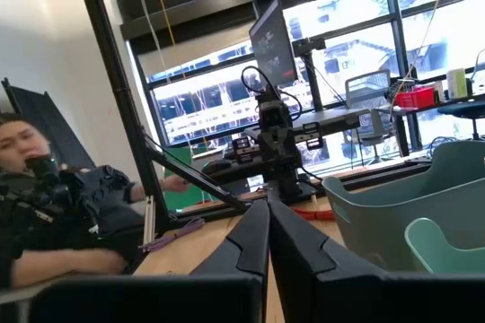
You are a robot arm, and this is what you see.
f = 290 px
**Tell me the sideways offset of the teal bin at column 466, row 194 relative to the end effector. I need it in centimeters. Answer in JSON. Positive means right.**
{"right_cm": 25.0}

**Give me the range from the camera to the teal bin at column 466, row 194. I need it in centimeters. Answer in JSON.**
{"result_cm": 33.7}

